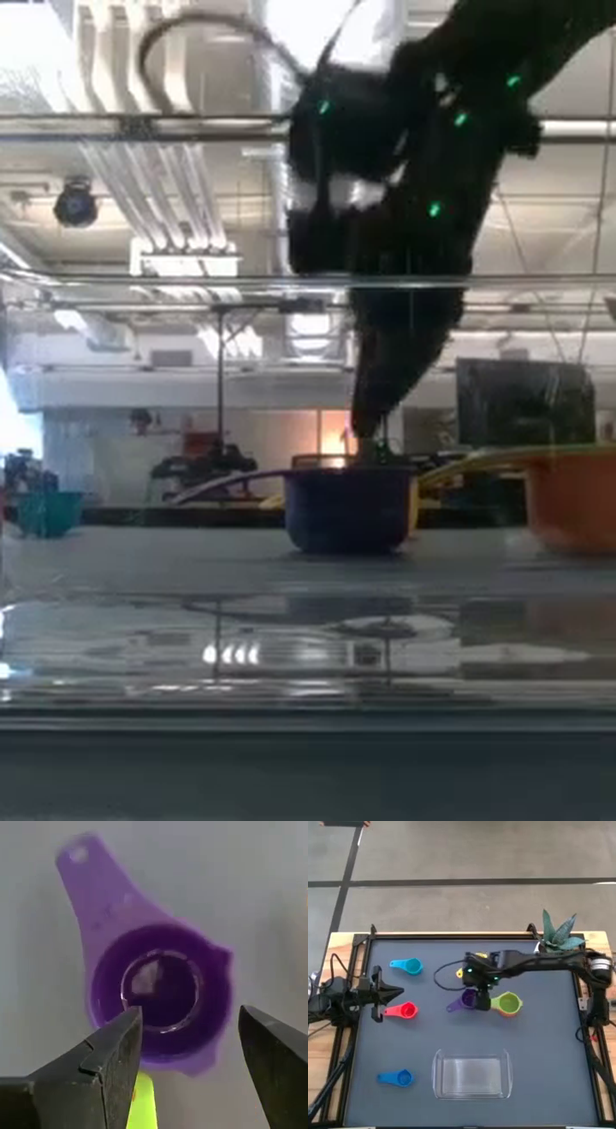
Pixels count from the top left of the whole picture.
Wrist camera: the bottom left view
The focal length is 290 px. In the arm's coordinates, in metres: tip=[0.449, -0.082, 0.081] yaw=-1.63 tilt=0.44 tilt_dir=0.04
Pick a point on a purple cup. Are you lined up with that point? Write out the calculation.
Purple cup: pixel (159, 992)
Going straight down, the gripper lands at: (195, 1016)
Gap right in the picture ≈ -0.021 m
Gap up in the picture ≈ 0.014 m
Picture right, in the arm's axes = (cos(yaw), sin(yaw)) = (cos(-1.63), sin(-1.63)) = (-0.059, -0.998)
Picture up, in the arm's axes = (-sin(yaw), cos(yaw)) = (0.998, -0.059)
Move = gap right * picture right + gap up * picture up = -0.021 * (-0.059, -0.998) + 0.014 * (0.998, -0.059) = (0.015, 0.020) m
Goal = tip + move = (0.449, -0.082) + (0.015, 0.020) = (0.464, -0.062) m
Length of the move = sqrt(0.015^2 + 0.020^2) = 0.025 m
Lined up (within 0.02 m)? 0.025 >= 0.02, so no
